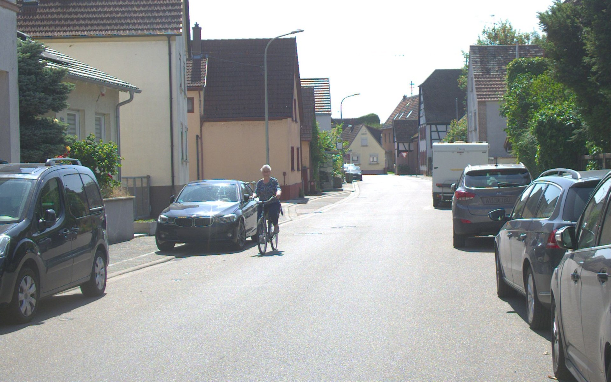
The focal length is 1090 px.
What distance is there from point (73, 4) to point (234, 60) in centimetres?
2147

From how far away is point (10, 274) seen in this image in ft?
37.4

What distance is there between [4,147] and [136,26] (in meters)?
20.7

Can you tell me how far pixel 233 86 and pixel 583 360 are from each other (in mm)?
53154

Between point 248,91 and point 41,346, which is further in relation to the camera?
point 248,91

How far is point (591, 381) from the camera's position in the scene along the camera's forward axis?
687 centimetres

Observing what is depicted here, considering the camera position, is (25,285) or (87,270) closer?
(25,285)

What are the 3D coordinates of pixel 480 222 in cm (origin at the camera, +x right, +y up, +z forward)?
(339, -68, 2087)

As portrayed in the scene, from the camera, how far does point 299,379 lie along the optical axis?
26.6 feet

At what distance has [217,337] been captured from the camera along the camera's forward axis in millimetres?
10284

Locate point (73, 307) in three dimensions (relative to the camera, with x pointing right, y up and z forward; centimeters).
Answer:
(-285, -148, 1347)

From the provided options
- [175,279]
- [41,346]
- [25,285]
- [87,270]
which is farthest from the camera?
[175,279]

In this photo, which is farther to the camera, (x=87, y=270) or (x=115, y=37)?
(x=115, y=37)

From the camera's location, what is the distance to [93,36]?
38722 millimetres

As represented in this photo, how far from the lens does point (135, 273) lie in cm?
1863

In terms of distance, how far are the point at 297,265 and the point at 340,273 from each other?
2040 millimetres

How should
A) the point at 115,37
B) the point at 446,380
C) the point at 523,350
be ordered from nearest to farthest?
1. the point at 446,380
2. the point at 523,350
3. the point at 115,37

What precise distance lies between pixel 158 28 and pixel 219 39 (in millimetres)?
22696

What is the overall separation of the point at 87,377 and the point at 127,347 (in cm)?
133

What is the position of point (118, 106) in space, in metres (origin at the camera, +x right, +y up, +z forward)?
(-5.58, 2.43, 32.98)

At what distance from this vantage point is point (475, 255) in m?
19.8

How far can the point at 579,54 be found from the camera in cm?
1928

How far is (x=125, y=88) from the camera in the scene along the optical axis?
32488mm
